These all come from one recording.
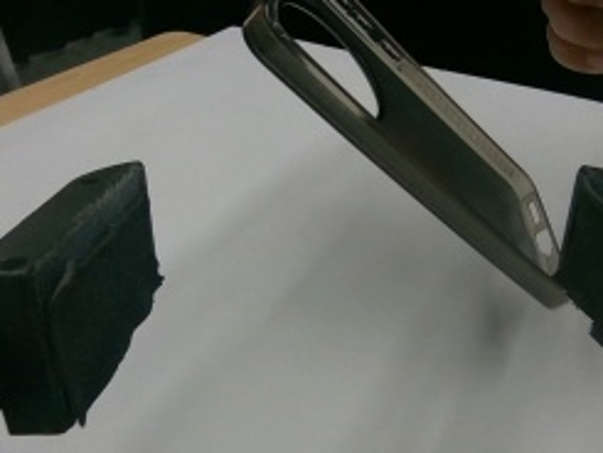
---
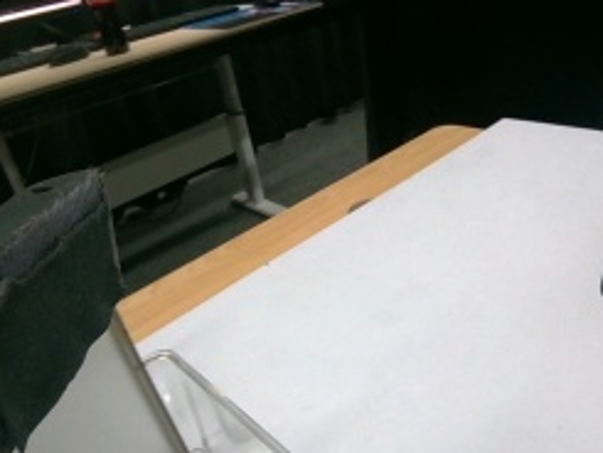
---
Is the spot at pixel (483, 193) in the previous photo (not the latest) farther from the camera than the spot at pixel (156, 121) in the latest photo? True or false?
false

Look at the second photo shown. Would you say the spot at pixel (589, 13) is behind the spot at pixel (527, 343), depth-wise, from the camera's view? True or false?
true

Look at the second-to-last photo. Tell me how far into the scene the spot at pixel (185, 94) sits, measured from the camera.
46.7 cm

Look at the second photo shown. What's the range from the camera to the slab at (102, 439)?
25.9 cm

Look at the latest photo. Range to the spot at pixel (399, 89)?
159.1 cm

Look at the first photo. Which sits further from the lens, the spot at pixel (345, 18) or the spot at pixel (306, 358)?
the spot at pixel (306, 358)

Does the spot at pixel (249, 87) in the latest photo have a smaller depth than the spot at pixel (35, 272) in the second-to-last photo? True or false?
false

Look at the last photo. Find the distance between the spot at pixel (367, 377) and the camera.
33.6 cm

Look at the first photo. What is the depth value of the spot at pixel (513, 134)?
41.0 cm

